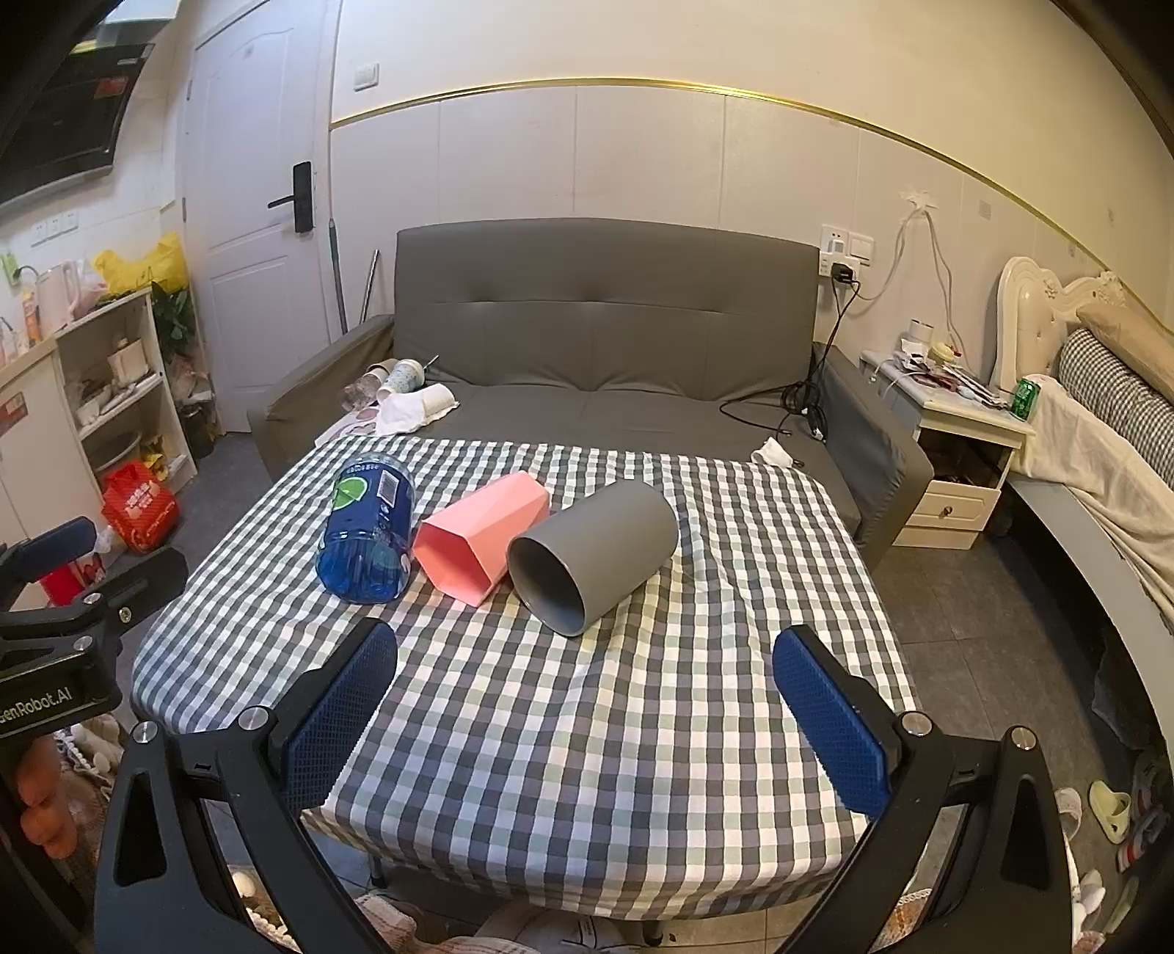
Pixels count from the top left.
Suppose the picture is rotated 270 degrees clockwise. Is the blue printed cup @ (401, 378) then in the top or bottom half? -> bottom
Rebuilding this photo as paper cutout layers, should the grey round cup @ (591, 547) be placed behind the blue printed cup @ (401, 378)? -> no
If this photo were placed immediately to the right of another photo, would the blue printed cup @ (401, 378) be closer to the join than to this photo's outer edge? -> yes
